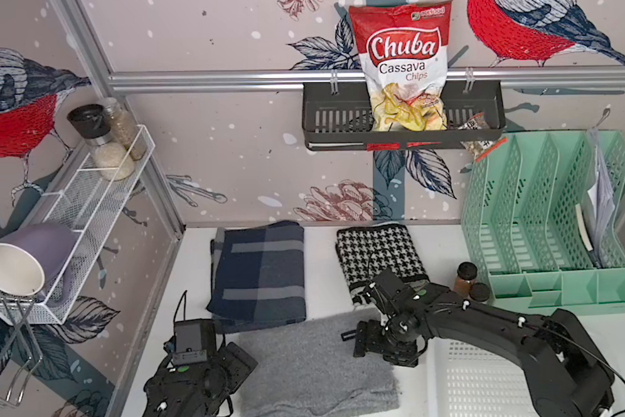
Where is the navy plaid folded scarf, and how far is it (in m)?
(261, 266), 1.118 m
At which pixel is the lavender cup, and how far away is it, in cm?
(41, 253), 62.0 cm
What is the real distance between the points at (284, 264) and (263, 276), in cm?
6.0
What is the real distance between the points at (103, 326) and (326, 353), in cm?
47.7
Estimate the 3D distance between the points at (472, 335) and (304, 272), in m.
0.580
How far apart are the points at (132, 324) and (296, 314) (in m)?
0.411
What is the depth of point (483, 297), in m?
0.965
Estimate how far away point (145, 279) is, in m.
1.152
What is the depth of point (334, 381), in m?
0.900
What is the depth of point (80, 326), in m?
0.895
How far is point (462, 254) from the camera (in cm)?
116.7
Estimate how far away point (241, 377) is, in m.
0.802
